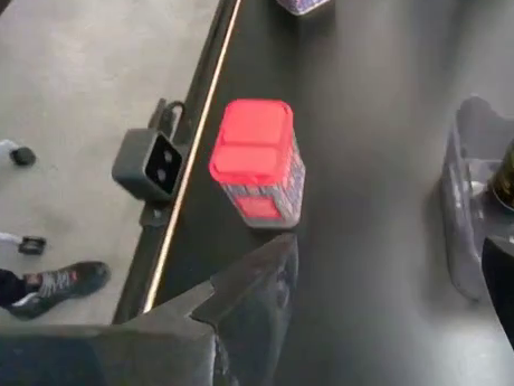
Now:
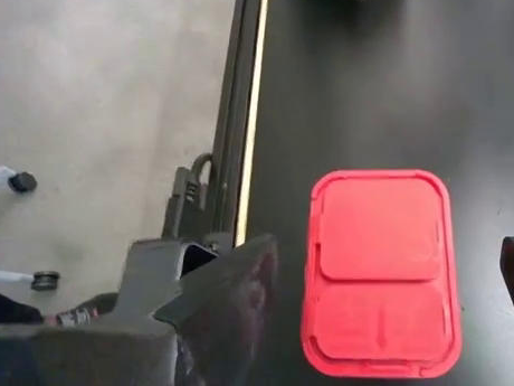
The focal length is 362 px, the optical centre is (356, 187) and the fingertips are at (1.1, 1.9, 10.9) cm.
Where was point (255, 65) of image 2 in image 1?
[221, 52]
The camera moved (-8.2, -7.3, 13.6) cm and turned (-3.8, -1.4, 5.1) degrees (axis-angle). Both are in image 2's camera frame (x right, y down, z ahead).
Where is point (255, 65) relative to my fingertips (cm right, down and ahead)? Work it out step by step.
Match in image 1: (221, 52)
Lens distortion: small
Without the rotation = (221, 52) rotated by (3.8, 1.4, -5.1) degrees = (215, 38)
Shift in x = 215 - 255 = -40 px
Pixels from centre = 215 - 356 = -141 px
Depth = (focal length × move right - pixels from centre × move ahead) / shift = (362 × (-8.2) - (-141) × 13.6) / (-40) = (-2968.4 - (-1917.6)) / (-40) = -1050.8 / (-40) = 26.3 cm
Right of the camera = (x - centre x) × depth / focal length = (255 - 356) × 26.3 / 362 = -7.3 cm
Down from the camera = (y - centre y) × depth / focal length = (65 - 187) × 26.3 / 362 = -8.9 cm
From the fingertips = (right, down, depth) - fingertips = (-7.3, -8.9, 26.3) - (1.1, 1.9, 10.9) = (-8.4, -10.8, 15.4) cm
Between the fingers? no
